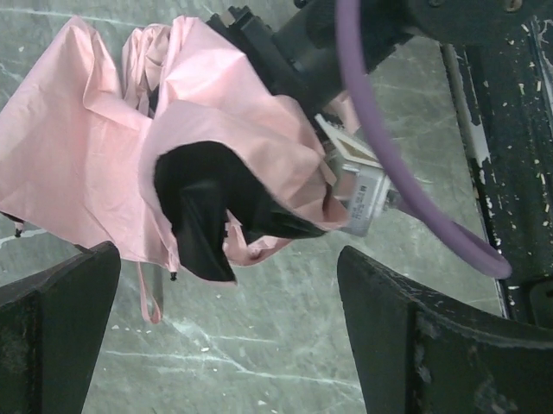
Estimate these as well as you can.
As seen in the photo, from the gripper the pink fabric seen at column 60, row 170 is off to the left.
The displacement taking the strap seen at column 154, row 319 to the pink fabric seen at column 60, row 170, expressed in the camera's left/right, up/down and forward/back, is 1 inch left, 5 inches up and 4 inches back.
